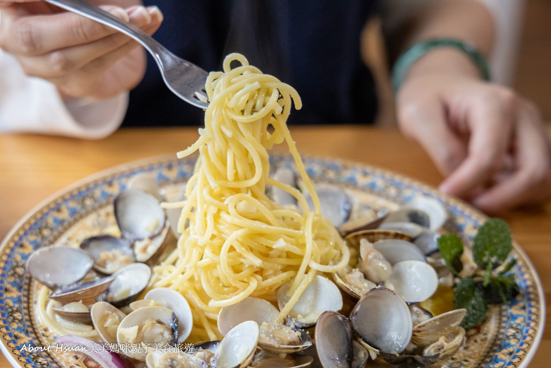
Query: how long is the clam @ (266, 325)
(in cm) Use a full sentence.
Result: A ruler laid along the clam @ (266, 325) would read about 4.1 cm.
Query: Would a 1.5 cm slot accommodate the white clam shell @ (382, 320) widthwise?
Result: no
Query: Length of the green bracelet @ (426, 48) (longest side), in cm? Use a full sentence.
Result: The overall length of the green bracelet @ (426, 48) works out to 7.5 cm.
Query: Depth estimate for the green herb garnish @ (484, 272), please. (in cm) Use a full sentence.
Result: The estimated depth of the green herb garnish @ (484, 272) from the camera is 30.9 cm.
